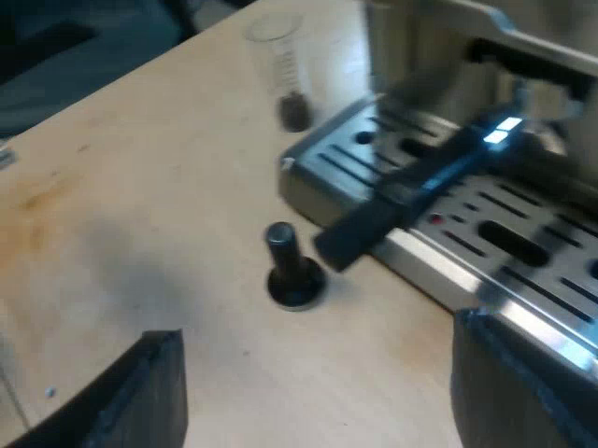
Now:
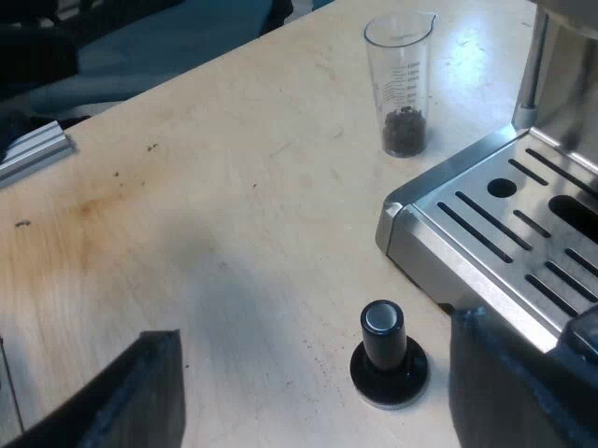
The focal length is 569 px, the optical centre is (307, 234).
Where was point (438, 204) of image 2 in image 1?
[319, 155]
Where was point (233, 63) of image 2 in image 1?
[148, 72]
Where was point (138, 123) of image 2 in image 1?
[69, 130]
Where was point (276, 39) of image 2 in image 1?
[184, 50]
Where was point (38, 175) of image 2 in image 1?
out of view
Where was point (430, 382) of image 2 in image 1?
[326, 287]
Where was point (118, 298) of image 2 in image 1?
[69, 268]
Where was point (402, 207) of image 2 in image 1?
[293, 160]
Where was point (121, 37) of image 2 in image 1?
[40, 70]
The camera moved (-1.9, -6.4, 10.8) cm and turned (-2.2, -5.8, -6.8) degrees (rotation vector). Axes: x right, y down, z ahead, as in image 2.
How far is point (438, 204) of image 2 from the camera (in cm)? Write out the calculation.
Match in image 1: (319, 155)
Lens distortion: small
With the camera's turn undone = (319, 155) rotated by (2.2, 5.8, 6.8) degrees = (388, 137)
Parallax in y = 137 − 204 = -67 px
Pixels from centre = 137 − 234 = -97 px
Depth = (focal length × move down − pixels from centre × move ahead) ÷ parallax = (569 × (-6.4) − (-97) × 10.8) ÷ (-67) = (-3641.6 − (-1047.6)) ÷ (-67) = -2594 ÷ (-67) = 38.7 cm
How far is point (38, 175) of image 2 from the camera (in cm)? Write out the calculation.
Match in image 1: out of view, so can't triangulate
Depth by eye ≈ 59.1 cm
